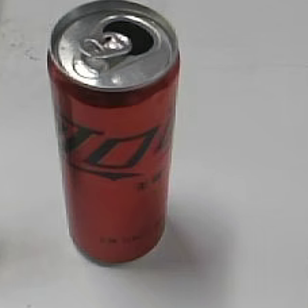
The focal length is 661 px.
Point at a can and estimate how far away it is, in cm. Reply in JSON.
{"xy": [114, 133], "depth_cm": 25.8}
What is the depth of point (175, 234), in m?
0.359
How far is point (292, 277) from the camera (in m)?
0.345
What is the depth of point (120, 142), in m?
0.263
